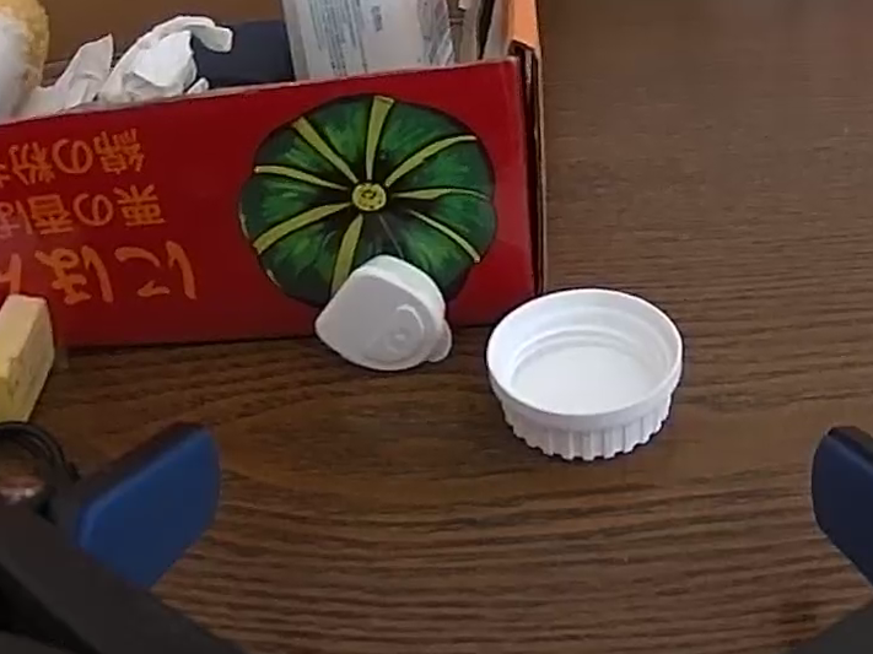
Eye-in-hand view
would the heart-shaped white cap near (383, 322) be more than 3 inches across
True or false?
false
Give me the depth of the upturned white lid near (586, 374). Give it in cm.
roughly 19.0 centimetres
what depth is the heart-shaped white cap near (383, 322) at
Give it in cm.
roughly 20.5 centimetres
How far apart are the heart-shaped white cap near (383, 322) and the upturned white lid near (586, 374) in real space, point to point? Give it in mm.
roughly 48 millimetres
